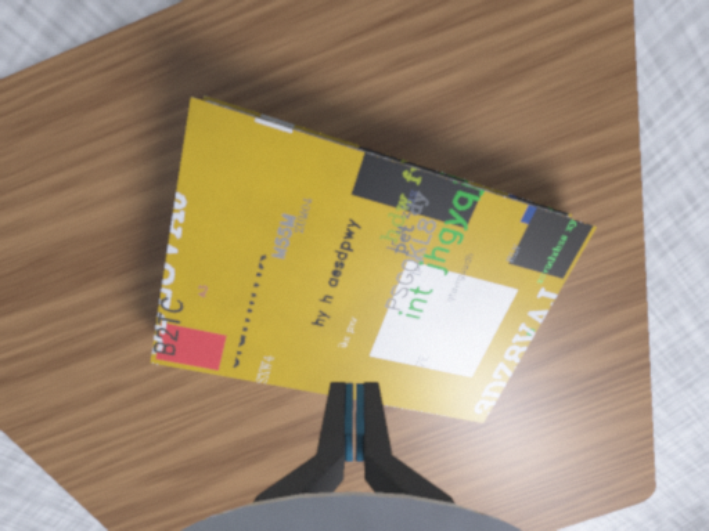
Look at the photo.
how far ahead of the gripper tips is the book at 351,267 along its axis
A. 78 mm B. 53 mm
A
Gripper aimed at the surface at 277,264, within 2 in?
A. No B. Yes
B
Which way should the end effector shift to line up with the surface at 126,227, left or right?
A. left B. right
A
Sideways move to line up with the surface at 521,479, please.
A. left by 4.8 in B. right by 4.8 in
B
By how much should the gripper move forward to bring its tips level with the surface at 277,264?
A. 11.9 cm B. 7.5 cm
B
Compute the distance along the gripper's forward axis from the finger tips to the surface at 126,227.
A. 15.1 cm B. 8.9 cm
B
